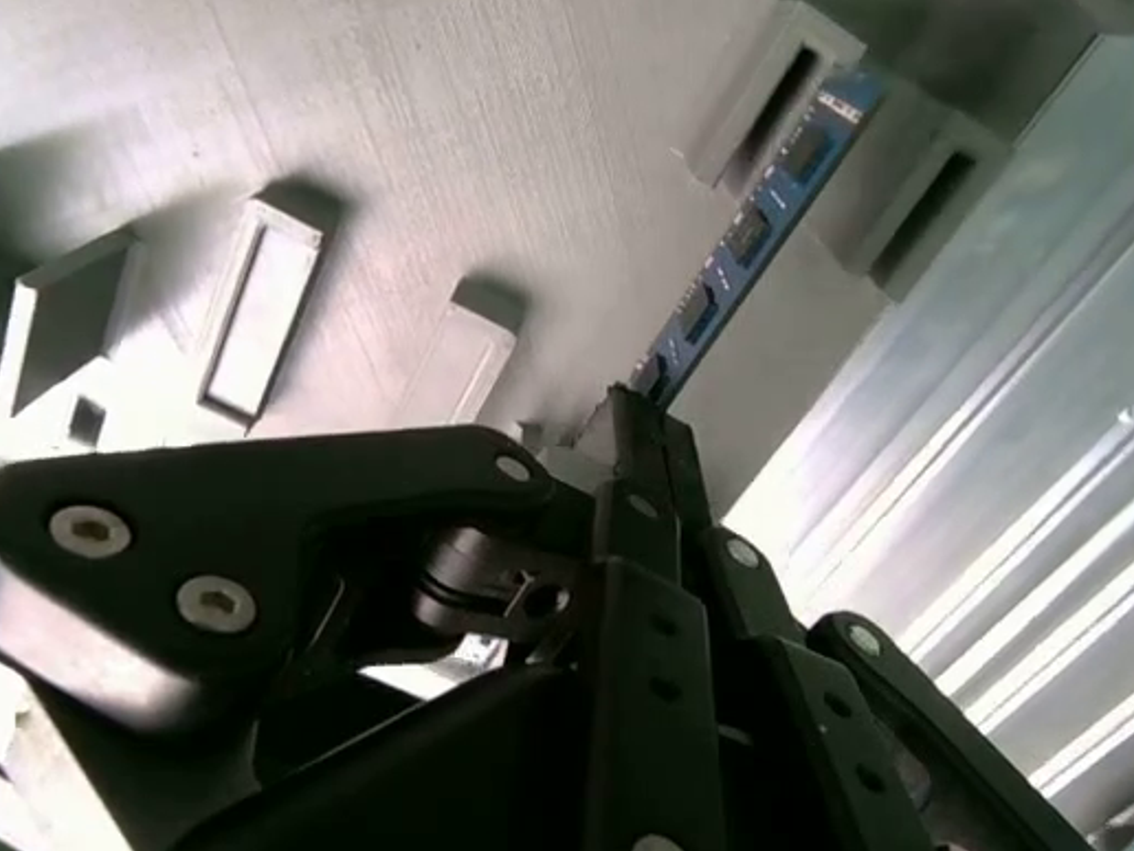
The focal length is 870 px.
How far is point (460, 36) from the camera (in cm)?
17.5
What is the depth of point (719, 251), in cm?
16.3
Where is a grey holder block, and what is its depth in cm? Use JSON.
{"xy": [286, 225], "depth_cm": 18.5}
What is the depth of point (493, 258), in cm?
19.9
